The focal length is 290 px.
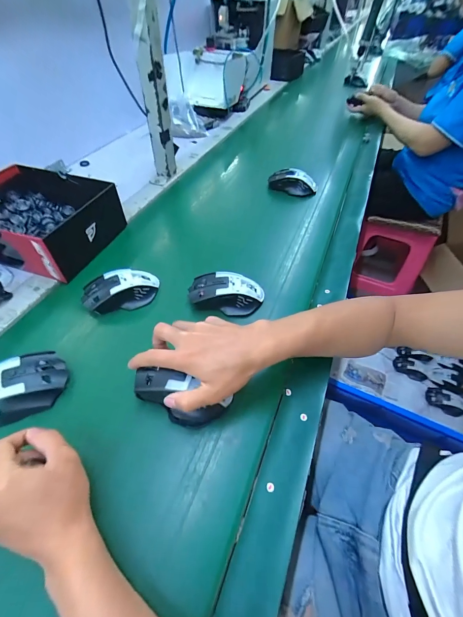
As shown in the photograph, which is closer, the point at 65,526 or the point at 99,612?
the point at 99,612

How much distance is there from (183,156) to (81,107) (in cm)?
33.8

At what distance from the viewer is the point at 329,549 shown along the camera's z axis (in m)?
0.392

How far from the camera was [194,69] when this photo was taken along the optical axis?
1.072 meters

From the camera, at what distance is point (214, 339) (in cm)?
32.5

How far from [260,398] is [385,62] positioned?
8.081 feet

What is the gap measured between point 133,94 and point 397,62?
6.374 ft

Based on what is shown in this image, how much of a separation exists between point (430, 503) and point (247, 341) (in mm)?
307

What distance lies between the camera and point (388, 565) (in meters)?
0.354

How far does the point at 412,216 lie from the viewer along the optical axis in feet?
3.534

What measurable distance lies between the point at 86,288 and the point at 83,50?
2.120 ft

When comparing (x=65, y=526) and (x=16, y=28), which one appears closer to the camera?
(x=65, y=526)

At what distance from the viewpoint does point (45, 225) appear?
561 millimetres

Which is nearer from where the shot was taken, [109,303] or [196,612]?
[196,612]

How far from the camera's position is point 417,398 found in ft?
3.086

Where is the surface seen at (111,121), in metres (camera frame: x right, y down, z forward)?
(-0.364, -0.565, 0.883)

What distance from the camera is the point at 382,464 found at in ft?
1.453

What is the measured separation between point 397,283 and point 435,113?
1.973ft

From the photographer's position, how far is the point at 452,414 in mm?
899

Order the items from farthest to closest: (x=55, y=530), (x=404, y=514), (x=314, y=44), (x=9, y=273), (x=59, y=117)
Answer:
(x=314, y=44) → (x=59, y=117) → (x=9, y=273) → (x=404, y=514) → (x=55, y=530)

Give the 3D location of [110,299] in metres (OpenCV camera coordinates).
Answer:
(-0.180, -0.014, 0.434)

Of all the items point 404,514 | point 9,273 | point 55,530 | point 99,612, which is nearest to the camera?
point 99,612

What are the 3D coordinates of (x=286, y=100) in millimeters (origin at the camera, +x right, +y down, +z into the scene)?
(252, -958, 1341)
